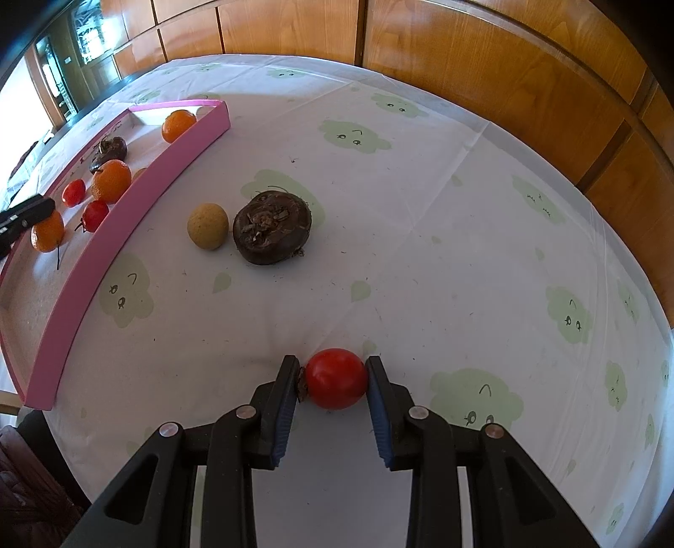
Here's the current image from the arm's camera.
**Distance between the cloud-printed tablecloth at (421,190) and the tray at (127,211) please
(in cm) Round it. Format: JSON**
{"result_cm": 21}

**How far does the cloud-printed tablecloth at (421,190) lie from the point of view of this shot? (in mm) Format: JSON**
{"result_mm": 172}

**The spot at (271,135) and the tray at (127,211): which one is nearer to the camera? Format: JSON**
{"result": "tray at (127,211)"}

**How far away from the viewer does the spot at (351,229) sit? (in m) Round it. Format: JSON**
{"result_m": 0.15}

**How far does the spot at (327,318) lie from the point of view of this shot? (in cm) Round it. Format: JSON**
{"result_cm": 13}

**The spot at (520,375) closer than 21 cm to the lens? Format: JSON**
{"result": true}

